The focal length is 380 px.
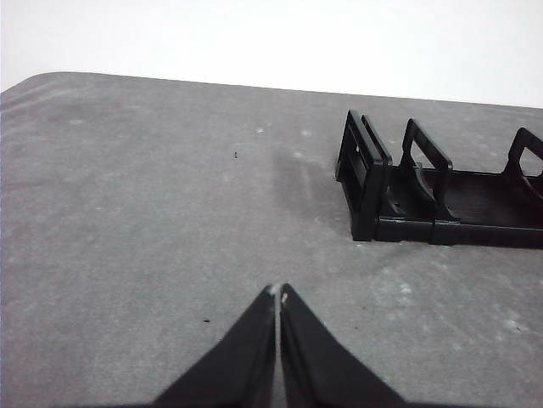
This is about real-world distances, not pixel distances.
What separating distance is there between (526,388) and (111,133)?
1.600 feet

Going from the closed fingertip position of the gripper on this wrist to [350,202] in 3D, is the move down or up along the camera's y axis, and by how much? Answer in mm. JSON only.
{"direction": "up", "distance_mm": 31}

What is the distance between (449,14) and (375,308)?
587mm

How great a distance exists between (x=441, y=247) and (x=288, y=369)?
0.281 meters

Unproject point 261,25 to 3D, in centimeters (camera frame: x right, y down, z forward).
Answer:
(-2.8, -30.6, 65.9)

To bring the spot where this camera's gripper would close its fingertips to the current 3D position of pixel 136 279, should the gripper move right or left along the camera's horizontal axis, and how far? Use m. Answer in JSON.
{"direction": "left", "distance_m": 0.105}

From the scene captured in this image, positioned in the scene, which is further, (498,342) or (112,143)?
(112,143)

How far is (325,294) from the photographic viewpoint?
285 mm

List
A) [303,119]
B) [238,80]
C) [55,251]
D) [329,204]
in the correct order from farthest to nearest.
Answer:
[238,80], [303,119], [329,204], [55,251]

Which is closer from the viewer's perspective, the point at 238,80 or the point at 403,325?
the point at 403,325

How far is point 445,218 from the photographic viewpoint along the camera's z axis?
1.132ft

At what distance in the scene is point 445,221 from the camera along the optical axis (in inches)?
13.46

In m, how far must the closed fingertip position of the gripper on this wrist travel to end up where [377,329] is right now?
0.164

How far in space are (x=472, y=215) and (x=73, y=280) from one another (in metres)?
0.359

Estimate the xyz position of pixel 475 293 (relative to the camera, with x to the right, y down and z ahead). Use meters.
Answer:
(0.153, 0.069, 0.300)

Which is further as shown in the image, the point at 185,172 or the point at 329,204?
the point at 185,172

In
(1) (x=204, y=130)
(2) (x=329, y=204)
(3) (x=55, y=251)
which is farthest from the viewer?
(1) (x=204, y=130)

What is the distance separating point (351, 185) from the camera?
1.281ft

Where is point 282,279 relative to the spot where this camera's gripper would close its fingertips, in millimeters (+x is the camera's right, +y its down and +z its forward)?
(3, 28, 172)

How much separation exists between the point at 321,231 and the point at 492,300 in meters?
0.144

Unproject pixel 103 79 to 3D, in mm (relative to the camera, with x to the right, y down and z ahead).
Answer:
(-299, -215, 666)

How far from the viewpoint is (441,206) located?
0.348m

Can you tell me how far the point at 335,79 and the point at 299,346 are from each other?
0.683 meters

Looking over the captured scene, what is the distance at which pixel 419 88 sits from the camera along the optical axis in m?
0.720

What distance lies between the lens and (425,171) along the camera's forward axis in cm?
43.0

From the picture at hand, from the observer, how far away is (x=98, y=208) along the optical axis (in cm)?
35.1

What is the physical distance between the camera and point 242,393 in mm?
70
